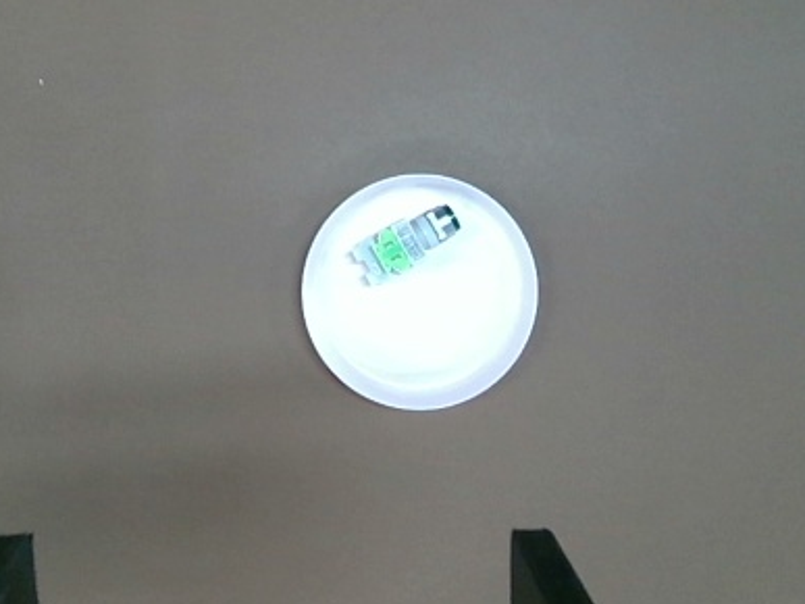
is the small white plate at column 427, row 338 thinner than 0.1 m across no
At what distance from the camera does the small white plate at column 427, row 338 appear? 64.2 cm
